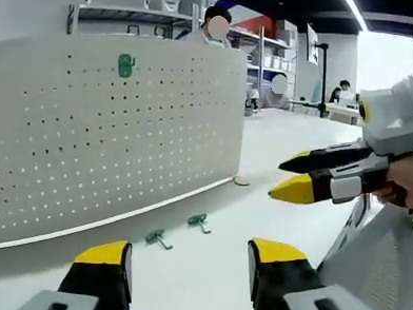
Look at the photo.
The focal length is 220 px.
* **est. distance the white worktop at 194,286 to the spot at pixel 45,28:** 2899 millimeters
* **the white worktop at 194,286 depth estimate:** 299 millimeters
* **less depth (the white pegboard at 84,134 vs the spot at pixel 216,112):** The white pegboard at 84,134
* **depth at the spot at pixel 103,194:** 400 millimeters
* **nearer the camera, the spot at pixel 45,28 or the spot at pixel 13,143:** The spot at pixel 13,143
